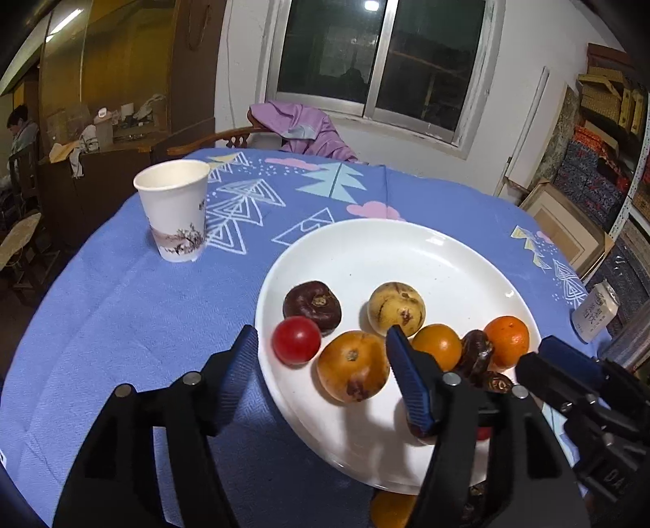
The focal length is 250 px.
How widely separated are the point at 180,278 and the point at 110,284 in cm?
7.9

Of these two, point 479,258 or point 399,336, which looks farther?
point 479,258

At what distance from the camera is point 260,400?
0.14 m

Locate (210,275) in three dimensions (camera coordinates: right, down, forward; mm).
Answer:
(-102, 7, 215)

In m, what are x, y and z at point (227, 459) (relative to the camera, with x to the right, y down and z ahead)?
(-0.056, 0.115, 0.109)

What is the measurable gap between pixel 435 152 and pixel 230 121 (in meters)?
1.10

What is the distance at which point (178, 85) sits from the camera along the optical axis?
67.0cm

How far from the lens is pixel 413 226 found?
26.3cm

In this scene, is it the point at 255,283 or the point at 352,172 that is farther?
the point at 352,172

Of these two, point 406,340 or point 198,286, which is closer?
point 406,340

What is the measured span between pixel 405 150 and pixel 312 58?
71.8 cm

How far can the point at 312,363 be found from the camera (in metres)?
0.16

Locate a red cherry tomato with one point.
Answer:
[295, 339]

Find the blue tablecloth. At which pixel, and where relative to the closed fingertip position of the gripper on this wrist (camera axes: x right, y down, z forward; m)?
[122, 309], offset (-0.172, 0.001, 0.033)

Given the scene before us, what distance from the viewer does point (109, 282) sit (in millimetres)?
177

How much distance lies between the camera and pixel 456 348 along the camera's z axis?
14.8 centimetres

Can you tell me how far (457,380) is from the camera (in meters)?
0.07

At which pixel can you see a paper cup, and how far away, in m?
(174, 209), 0.179 m

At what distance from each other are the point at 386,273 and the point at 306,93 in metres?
1.31

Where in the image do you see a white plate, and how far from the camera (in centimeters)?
[427, 260], 25.6 centimeters

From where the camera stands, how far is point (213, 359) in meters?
0.09
